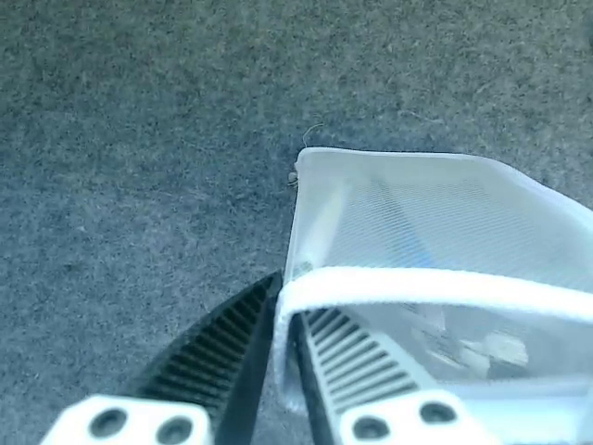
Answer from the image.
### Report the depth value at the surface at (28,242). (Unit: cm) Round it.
29 cm

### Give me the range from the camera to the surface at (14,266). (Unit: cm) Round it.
29 cm

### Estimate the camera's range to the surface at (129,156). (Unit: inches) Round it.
12 in

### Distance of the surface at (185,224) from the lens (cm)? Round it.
29 cm

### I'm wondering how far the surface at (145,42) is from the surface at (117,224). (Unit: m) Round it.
0.13 m

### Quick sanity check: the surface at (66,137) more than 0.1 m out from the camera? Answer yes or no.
yes

